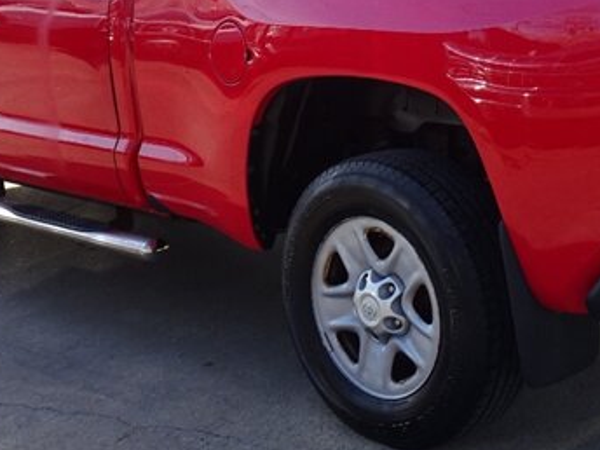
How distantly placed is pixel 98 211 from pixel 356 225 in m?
2.88

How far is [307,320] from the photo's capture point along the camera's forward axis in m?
4.00

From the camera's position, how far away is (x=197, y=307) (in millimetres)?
5236

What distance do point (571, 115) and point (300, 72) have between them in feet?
3.06

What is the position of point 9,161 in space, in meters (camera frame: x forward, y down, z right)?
(5.10, -0.25, -1.10)

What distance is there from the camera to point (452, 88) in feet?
10.9

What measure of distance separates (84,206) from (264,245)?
2643mm

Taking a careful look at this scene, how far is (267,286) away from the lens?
543 cm

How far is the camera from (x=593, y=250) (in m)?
3.16

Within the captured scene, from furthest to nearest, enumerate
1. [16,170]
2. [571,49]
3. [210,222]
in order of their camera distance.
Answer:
[16,170] → [210,222] → [571,49]

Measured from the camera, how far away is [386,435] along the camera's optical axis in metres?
3.82

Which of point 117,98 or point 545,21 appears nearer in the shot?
point 545,21

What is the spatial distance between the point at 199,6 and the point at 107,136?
74 centimetres

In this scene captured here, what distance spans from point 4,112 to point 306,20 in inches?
68.6

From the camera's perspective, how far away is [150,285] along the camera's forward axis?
18.2 ft

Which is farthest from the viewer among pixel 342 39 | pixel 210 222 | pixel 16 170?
pixel 16 170

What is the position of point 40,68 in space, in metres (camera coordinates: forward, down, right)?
(4.68, -0.55, -0.91)

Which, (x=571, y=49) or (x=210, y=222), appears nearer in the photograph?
(x=571, y=49)

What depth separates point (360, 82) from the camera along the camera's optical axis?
12.8ft

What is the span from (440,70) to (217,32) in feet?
2.91

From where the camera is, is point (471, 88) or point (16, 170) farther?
point (16, 170)

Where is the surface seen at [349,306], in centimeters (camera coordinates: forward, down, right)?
(389, 24, 15)

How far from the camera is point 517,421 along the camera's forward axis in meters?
4.00
